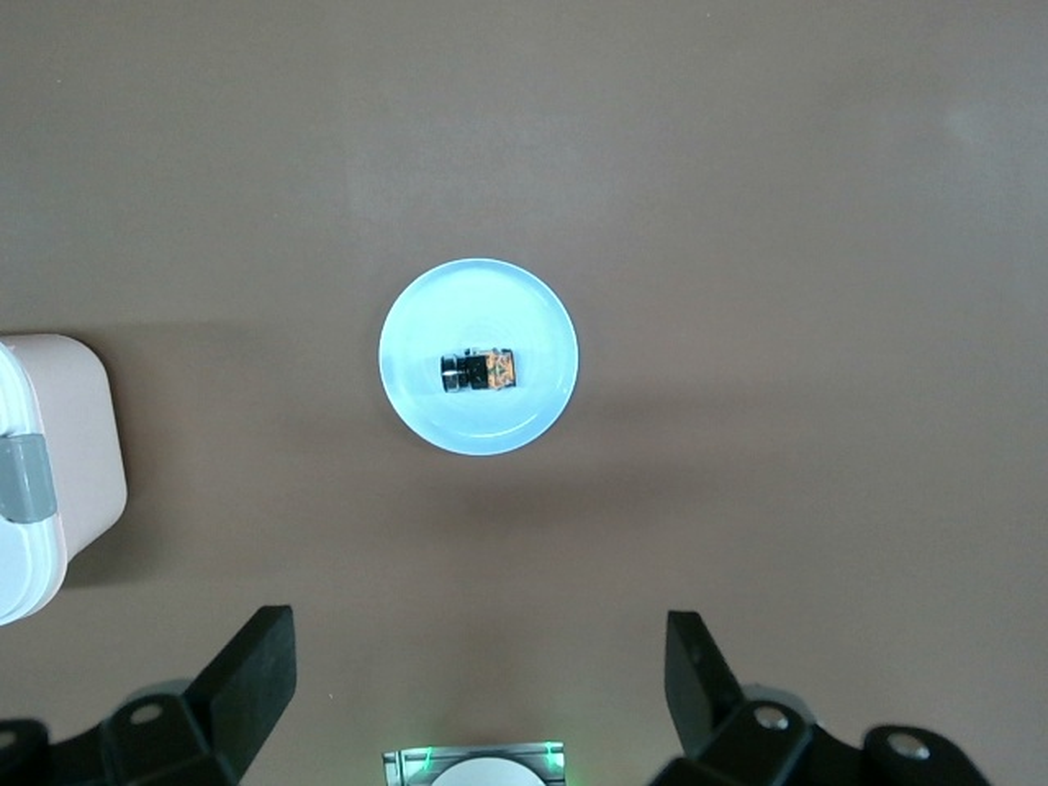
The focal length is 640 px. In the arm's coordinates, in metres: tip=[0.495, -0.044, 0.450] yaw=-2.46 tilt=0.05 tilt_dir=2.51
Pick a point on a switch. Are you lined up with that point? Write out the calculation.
Switch: at (482, 374)
Spot straight below the gripper: (505, 383)
Gap right in the image ≈ -0.021 m
Gap up in the image ≈ 0.008 m
Image right, in the arm's axes = (cos(yaw), sin(yaw)) = (cos(-2.46), sin(-2.46)) = (-0.777, -0.630)
Image up, in the arm's axes = (-sin(yaw), cos(yaw)) = (0.630, -0.777)
Move = gap right × image right + gap up × image up = -0.021 × (-0.777, -0.630) + 0.008 × (0.630, -0.777) = (0.021, 0.007) m
New position = tip + move = (0.495, -0.044) + (0.021, 0.007) = (0.516, -0.037) m
Distance to move = √(0.021² + 0.007²) = 0.022 m
Lined up (within 0.02 m)? 0.022 ≥ 0.02, so no
